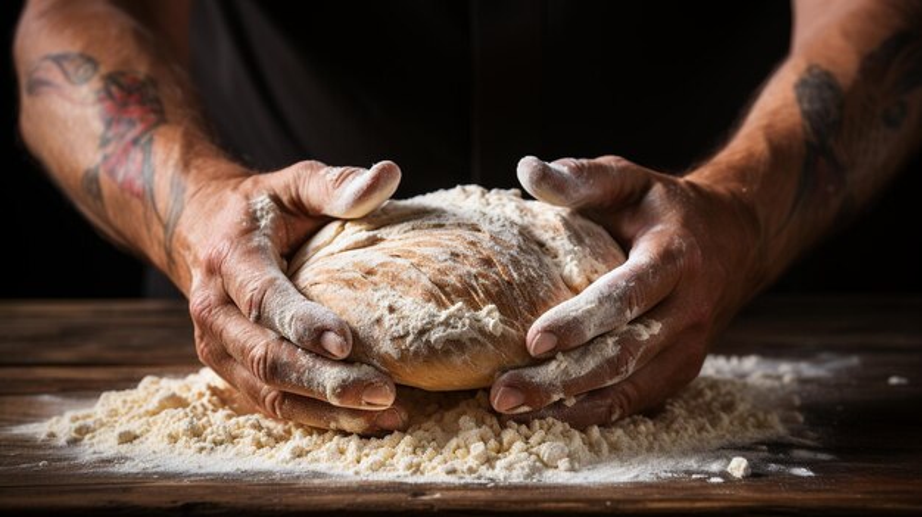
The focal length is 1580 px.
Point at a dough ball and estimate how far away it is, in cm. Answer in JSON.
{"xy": [451, 280], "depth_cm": 76.1}
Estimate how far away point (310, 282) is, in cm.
77.7
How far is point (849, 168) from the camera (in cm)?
101.8
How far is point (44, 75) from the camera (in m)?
1.053
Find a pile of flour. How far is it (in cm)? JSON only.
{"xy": [435, 433], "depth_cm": 74.2}
